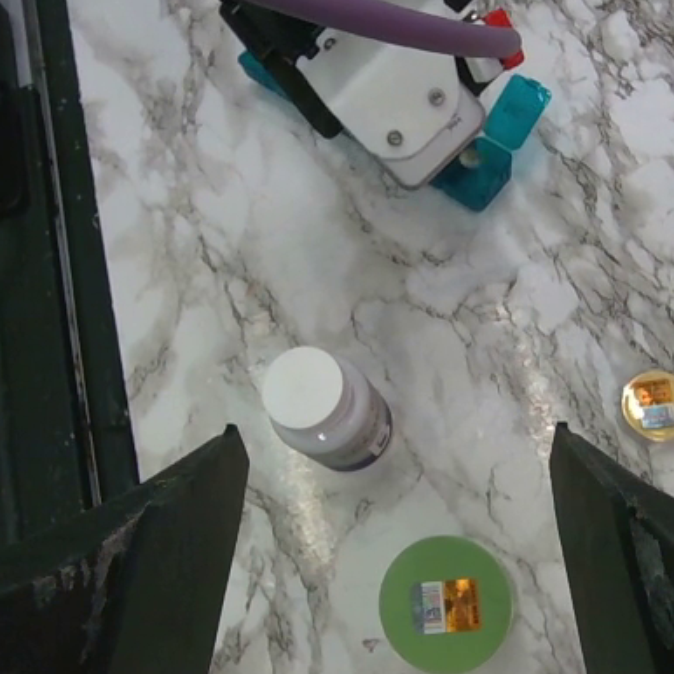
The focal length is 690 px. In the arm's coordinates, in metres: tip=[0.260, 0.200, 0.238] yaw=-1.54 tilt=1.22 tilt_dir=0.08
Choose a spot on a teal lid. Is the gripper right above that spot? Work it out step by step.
Teal lid: pixel (444, 591)
Spot straight below the gripper: (470, 544)
Gap right in the image ≈ -0.003 m
Gap up in the image ≈ -0.025 m
Image right, in the arm's axes = (cos(yaw), sin(yaw)) = (cos(-1.54), sin(-1.54)) = (0.031, -1.000)
Image up, in the arm's axes = (-sin(yaw), cos(yaw)) = (1.000, 0.031)
Move = gap right · image right + gap up · image up = -0.003 · (0.031, -1.000) + (-0.025) · (1.000, 0.031) = (-0.025, 0.002) m
New position = tip + move = (0.260, 0.200) + (-0.025, 0.002) = (0.235, 0.202) m
Distance to move = √((-0.025)² + 0.002²) = 0.025 m
Lined up (within 0.02 m)? 0.025 ≥ 0.02, so no
